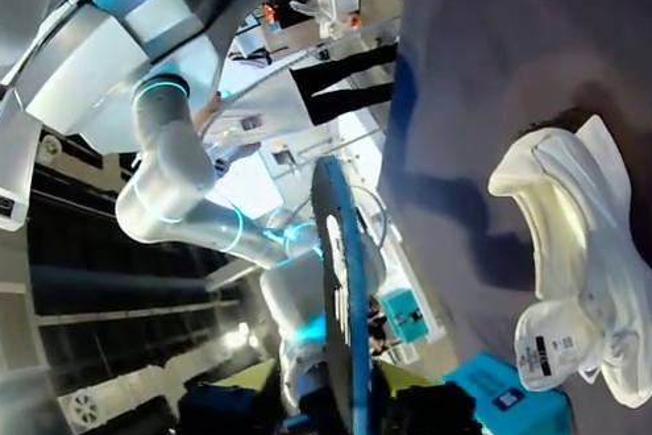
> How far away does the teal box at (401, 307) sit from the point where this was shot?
About 152.1 cm from the camera.
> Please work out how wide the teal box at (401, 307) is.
My estimate is 18.4 cm.
